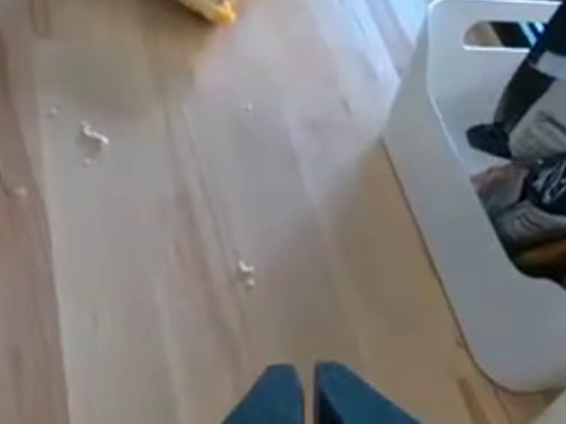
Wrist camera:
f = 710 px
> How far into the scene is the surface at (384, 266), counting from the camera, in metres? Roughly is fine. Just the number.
0.37
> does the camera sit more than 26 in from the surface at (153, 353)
nope
